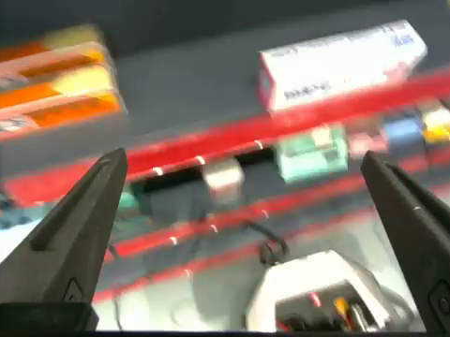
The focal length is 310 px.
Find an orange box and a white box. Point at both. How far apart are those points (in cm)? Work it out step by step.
Orange box: at (68, 50), depth ≈ 35.3 cm
White box: at (314, 69), depth ≈ 33.7 cm
Gap in the image plane ≈ 28.0 cm
Depth gap = 35.3 - 33.7 = 1.6 cm
Total distance = sqrt(gap in the image plane^2 + depth gap^2) = sqrt(28.0^2 + 1.6^2) = 28.0 cm
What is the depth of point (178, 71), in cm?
40.3
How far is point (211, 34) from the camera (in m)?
0.431
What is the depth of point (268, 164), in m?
0.798
